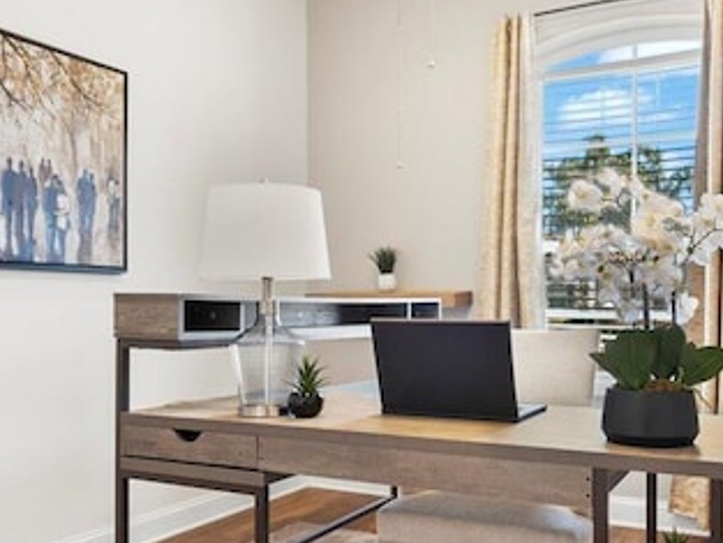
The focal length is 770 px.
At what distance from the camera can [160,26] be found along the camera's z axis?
147 inches

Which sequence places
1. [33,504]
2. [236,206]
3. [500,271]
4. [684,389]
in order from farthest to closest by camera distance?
[500,271] → [33,504] → [236,206] → [684,389]

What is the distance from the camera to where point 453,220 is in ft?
13.5

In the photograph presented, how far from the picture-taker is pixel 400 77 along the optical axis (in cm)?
434

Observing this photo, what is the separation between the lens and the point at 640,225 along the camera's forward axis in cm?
147

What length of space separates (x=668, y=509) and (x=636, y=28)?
7.50 feet

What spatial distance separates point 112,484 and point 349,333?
3.95ft

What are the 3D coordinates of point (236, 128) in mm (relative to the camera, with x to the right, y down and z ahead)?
(-637, -752, 4178)

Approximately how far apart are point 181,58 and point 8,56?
95 centimetres

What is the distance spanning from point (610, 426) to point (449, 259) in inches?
105

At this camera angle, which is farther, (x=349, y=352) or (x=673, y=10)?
(x=349, y=352)

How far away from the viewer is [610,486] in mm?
1477

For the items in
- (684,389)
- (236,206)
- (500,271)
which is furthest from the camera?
(500,271)

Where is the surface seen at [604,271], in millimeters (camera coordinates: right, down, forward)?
(485, 0, 1489)

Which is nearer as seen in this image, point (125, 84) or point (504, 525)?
point (504, 525)

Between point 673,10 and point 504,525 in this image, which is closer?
point 504,525

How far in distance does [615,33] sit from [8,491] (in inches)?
130

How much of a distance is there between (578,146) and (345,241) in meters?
1.45

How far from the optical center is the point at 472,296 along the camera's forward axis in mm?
4011

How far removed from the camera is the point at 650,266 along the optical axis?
4.80ft

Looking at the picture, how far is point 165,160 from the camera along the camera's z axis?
148 inches

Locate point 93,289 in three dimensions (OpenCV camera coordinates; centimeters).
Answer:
(-110, 8, 338)

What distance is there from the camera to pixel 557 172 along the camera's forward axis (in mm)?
3873
